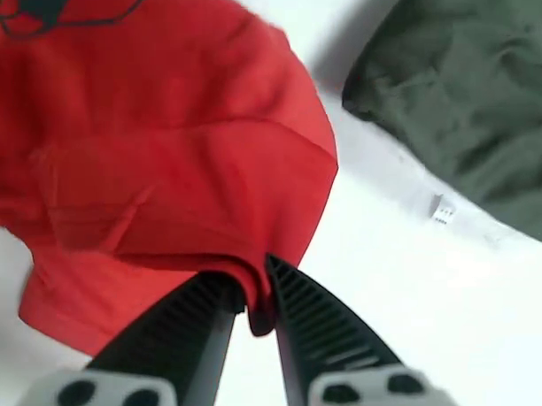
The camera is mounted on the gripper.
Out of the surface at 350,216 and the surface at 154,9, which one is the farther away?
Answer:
surface at 350,216
